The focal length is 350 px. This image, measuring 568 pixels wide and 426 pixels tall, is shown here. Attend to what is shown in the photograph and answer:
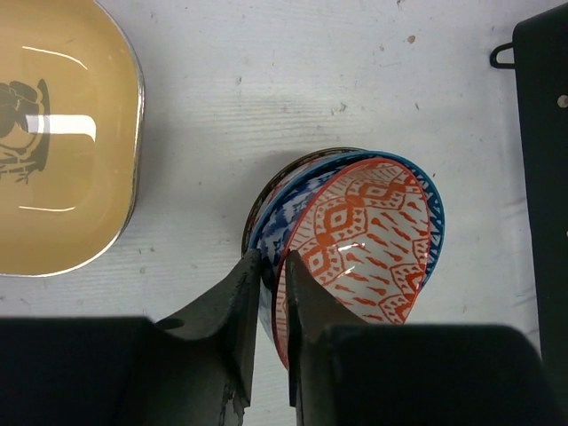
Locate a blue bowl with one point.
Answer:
(276, 214)

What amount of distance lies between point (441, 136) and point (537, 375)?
0.871 ft

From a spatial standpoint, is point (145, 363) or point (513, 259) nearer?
point (145, 363)

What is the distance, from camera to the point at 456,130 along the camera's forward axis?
0.27m

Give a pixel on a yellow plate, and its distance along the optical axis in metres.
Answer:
(53, 143), 0.194 metres

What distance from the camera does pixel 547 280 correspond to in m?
0.28

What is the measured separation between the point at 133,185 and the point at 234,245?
8.9 centimetres

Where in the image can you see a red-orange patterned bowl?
(364,240)

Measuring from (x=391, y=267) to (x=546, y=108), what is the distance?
15.8cm

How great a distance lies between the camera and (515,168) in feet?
0.96

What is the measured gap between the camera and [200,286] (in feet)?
0.81

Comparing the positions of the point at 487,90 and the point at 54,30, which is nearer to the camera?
the point at 54,30

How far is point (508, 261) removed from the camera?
12.36 inches

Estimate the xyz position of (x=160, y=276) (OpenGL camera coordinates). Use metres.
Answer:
(-0.090, -0.042, -0.239)

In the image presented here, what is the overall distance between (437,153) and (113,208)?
0.773 ft

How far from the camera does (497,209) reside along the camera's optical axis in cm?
29.8

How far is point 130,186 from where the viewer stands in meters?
0.18

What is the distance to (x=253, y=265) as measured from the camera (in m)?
0.13

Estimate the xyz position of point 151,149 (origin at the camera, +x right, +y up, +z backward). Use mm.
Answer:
(-89, 42, -221)

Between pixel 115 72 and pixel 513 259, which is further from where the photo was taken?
pixel 513 259
